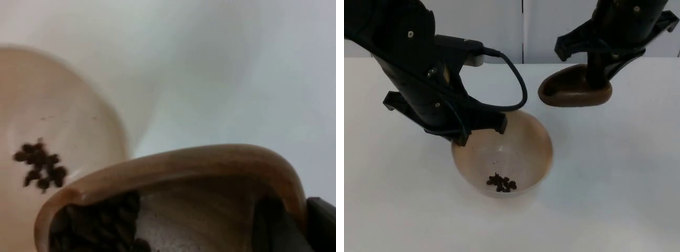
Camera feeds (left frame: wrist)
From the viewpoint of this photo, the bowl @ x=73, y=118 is 28.6 cm away.
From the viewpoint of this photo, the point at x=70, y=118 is 28.7 cm away.
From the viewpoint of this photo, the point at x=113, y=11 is 28.8 cm away.
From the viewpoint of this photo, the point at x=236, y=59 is 28.7 cm away.
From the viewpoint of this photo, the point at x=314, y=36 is 28.6 cm away.
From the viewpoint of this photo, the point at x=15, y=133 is 29.0 cm away.
